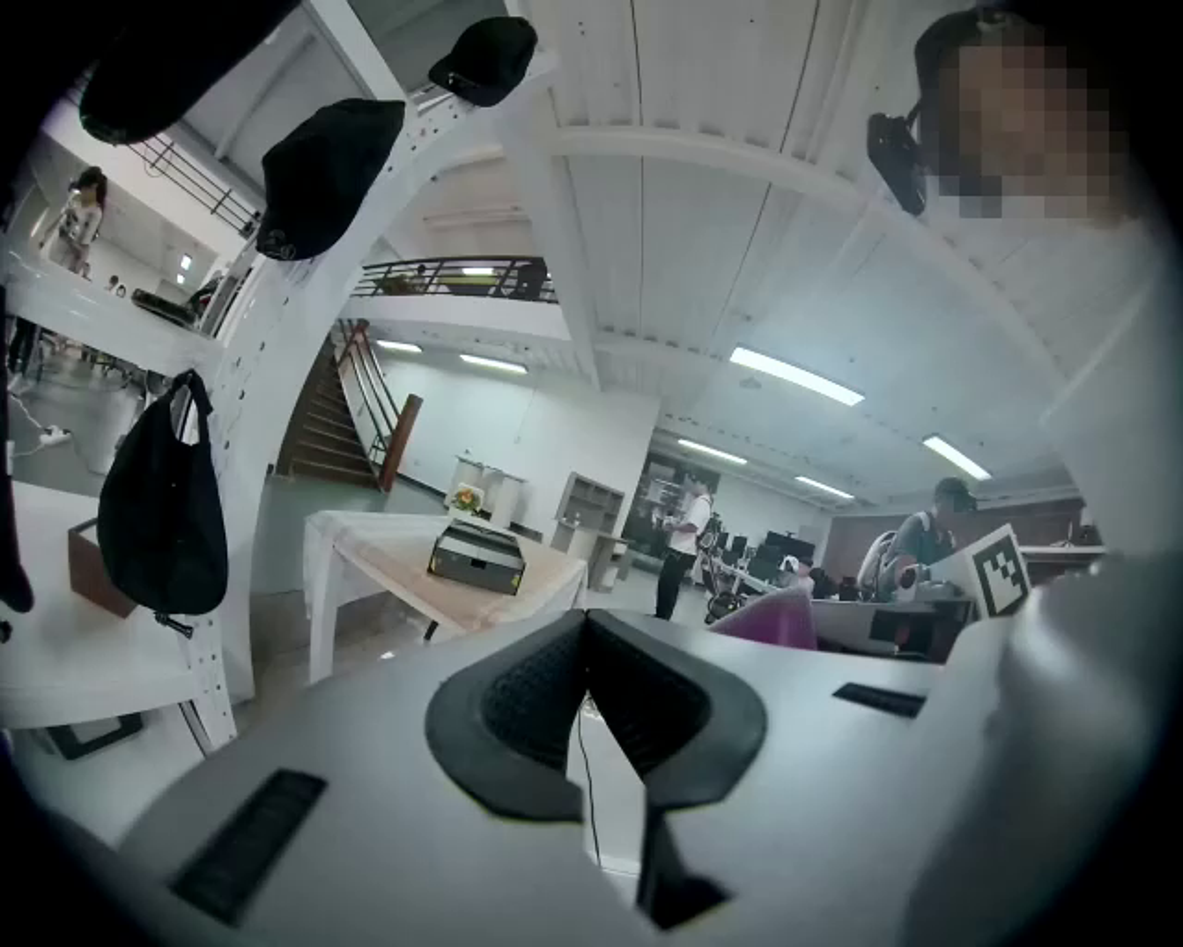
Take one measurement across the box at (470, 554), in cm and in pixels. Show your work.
Real size ≈ 20.0 cm
Opposite edges: (435, 544), (524, 569)
Size in pixels = sqrt((524 - 435)^2 + (569 - 544)^2) = 92 px
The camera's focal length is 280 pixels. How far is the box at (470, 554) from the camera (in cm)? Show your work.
Depth = focal length * real size / size in pixels = 280 * 20.0 / 92 = 60.9 cm
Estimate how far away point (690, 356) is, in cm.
274.7
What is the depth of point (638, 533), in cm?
496.8
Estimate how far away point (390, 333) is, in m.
4.204
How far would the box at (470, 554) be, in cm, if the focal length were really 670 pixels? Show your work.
Depth = focal length * real size / size in pixels = 670 * 20.0 / 92 = 145.7 cm
